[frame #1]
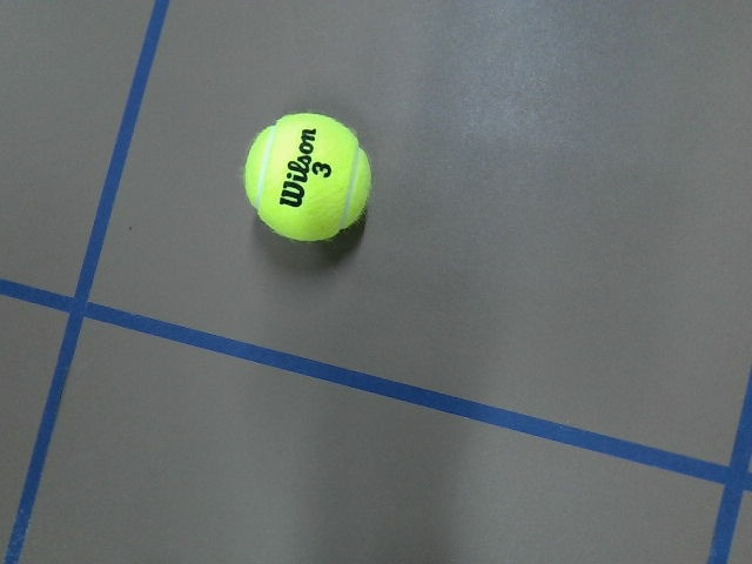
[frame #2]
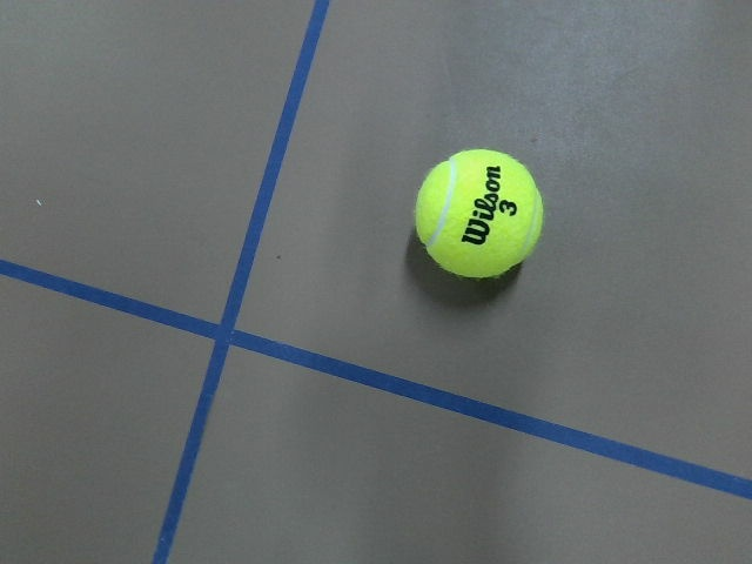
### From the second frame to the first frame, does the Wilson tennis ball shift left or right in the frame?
Left

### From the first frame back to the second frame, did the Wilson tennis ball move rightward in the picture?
Yes

